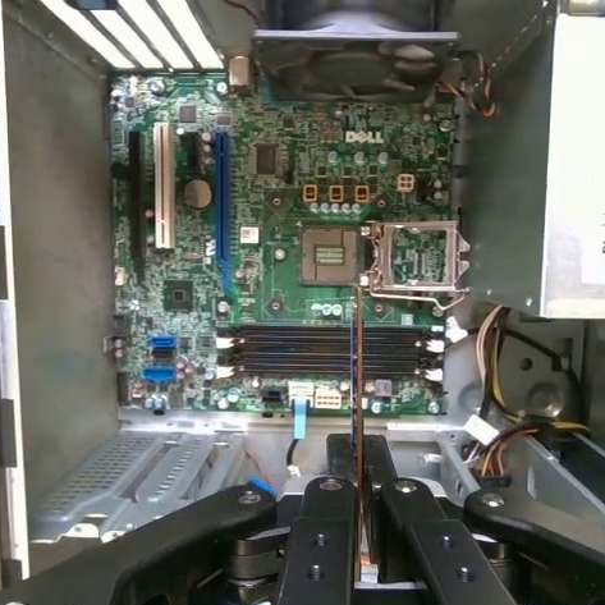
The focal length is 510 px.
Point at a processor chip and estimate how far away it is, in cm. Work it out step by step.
Location: (329, 250)
Edges: (302, 256), (358, 256)
Apparent size = 358 - 302 = 56 px
True size ≈ 4.0 cm
Distance = focal length × true size / apparent size = 510 × 4.0 / 56 = 36.4 cm
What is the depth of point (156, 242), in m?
0.35
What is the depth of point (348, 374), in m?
0.37
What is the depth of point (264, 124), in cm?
35.8
